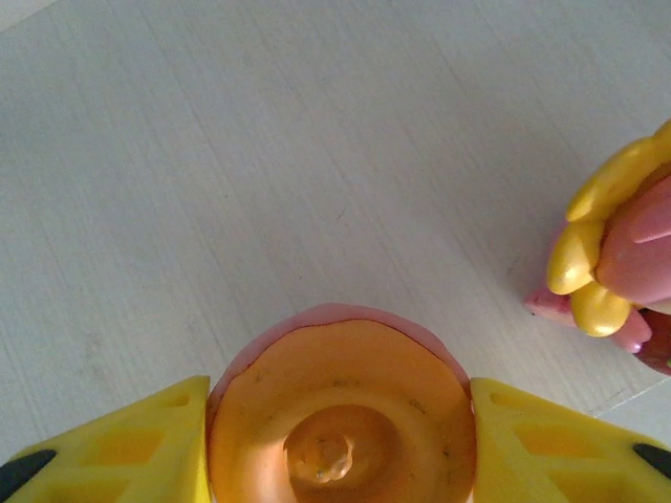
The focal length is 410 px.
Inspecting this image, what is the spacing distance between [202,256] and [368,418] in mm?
73

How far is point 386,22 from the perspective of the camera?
130 millimetres

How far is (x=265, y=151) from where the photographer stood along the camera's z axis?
12.9 cm

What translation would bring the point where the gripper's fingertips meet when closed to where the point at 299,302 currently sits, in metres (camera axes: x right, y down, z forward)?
(-0.012, -0.020, 0.029)

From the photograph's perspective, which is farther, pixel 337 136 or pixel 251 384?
pixel 337 136

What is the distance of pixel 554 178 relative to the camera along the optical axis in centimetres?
11.9

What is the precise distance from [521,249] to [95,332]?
13.1 cm

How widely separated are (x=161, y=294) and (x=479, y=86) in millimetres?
116

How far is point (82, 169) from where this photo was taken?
134mm

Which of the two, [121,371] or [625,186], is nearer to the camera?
[625,186]

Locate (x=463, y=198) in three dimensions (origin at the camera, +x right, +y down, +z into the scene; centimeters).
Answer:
(3.8, -1.5, 12.1)

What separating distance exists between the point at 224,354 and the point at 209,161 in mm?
60

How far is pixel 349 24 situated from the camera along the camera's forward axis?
131 millimetres

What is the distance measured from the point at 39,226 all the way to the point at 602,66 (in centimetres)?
18.3

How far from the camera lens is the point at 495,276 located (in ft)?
0.386

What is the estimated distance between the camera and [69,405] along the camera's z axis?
0.126 m

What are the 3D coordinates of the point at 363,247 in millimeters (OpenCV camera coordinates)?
(8, -1, 122)

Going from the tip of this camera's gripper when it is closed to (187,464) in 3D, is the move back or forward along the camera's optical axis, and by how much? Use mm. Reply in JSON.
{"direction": "back", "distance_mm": 23}

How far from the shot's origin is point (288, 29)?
0.133 m

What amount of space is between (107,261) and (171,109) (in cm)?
5.3

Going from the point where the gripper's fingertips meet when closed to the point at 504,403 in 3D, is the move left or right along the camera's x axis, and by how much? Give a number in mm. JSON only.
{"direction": "right", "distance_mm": 31}

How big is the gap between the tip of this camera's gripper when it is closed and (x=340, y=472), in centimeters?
1.7

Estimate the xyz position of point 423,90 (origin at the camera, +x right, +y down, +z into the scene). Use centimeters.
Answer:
(2.7, -4.9, 12.6)

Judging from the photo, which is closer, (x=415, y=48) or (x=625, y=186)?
(x=625, y=186)

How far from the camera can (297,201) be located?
0.126m
